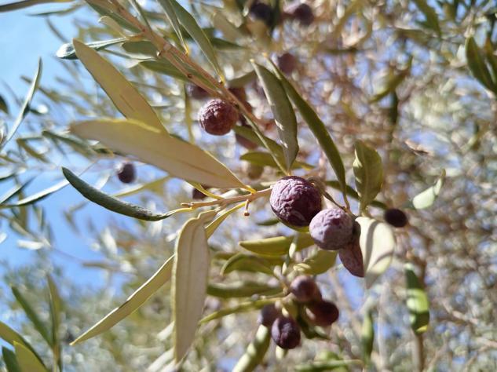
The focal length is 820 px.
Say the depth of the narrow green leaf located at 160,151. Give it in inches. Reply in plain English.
The z-distance from the camera to the narrow green leaf located at 160,151 is 9.0 in.
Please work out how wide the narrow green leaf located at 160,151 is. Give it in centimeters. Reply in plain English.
The span of the narrow green leaf located at 160,151 from edge to edge is 0.9 cm.
